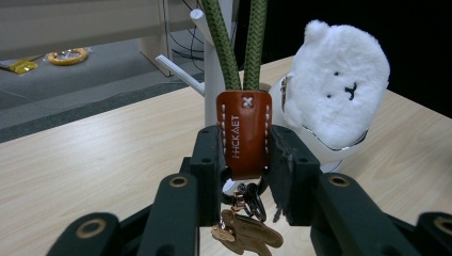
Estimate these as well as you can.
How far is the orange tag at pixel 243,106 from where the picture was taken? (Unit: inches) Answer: About 3.5 inches.
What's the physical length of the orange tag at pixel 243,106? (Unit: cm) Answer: About 3.5 centimeters.
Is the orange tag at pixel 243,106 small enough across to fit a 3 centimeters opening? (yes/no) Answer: Yes.
